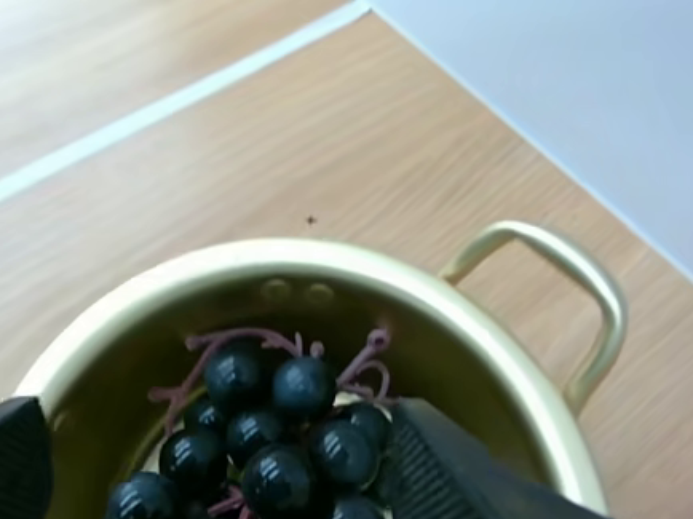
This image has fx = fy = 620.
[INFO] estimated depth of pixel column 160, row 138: 12 inches
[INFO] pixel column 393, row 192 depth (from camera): 12 inches
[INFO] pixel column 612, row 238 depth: 11 inches
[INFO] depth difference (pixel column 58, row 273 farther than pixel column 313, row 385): 4 inches
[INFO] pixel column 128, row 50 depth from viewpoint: 14 inches
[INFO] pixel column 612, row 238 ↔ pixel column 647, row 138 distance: 2 inches
